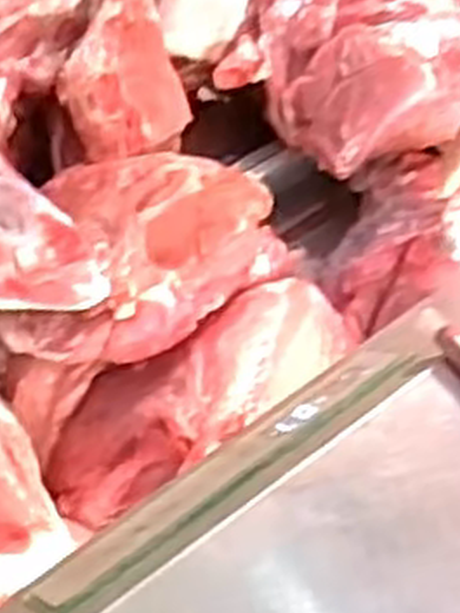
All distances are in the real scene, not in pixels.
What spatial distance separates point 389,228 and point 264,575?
497 mm

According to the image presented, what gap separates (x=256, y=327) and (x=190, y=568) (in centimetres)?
36.7

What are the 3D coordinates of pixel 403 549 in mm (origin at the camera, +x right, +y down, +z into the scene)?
(62, 87, 403)

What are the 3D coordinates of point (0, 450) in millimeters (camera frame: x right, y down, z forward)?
(-131, 82, 640)

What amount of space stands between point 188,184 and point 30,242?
0.127 metres

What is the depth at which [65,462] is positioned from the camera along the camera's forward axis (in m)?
0.698

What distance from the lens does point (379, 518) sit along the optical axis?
409 mm

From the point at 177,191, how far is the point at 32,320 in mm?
139

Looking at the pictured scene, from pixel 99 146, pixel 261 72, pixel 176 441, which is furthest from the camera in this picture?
pixel 261 72

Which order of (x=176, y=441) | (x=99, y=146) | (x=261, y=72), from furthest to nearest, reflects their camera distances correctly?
1. (x=261, y=72)
2. (x=99, y=146)
3. (x=176, y=441)

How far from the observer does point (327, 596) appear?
389 mm

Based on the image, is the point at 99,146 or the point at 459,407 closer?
the point at 459,407

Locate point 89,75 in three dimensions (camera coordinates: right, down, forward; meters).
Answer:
(-0.100, -0.163, 0.824)

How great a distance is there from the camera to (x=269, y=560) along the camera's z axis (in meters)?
0.391

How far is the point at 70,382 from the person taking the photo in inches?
28.08

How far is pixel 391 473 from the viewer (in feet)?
1.381

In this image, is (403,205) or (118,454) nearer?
(118,454)

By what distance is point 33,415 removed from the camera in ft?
2.335

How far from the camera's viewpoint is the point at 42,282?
691mm

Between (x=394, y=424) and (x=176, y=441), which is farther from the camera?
(x=176, y=441)

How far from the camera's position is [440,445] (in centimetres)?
43.1

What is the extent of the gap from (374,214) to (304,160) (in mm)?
71

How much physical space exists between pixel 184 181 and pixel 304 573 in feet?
1.456
